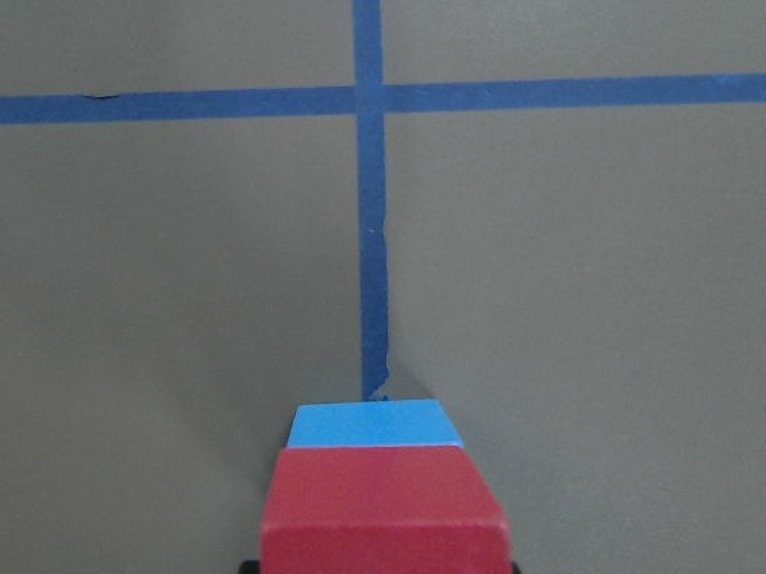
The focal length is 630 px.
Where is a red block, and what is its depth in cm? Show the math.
Location: (347, 509)
Opposite edges: (265, 509), (503, 509)
Size in pixels = 503 - 265 = 238 px
Real size ~ 5.0 cm
Distance from the camera = focal length * real size / size in pixels = 630 * 5.0 / 238 = 13.2 cm
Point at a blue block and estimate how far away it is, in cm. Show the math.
Location: (377, 424)
Opposite edges: (293, 424), (451, 423)
Size in pixels = sqrt((451 - 293)**2 + (424 - 423)**2) = 158 px
Real size ~ 4.9 cm
Distance from the camera = focal length * real size / size in pixels = 630 * 4.9 / 158 = 19.5 cm
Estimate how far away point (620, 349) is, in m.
0.223
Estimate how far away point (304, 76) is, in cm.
22.4
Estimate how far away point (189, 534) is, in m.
0.228
